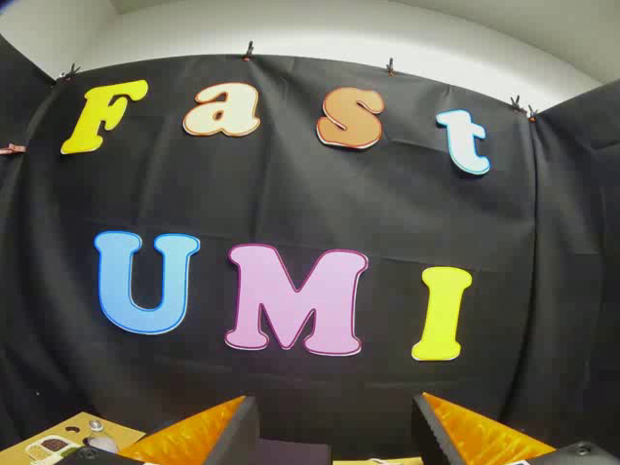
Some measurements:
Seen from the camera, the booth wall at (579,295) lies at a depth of 0.712 m.
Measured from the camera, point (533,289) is 0.841 m away.
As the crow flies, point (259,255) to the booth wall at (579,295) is 0.977 m.
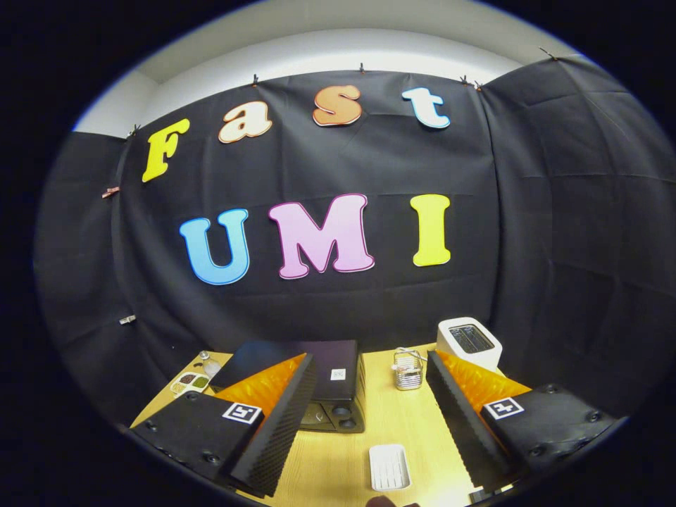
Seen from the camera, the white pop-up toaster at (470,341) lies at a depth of 0.454 m.
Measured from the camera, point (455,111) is 0.754 m away.
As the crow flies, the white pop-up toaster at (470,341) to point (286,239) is 0.696 m.
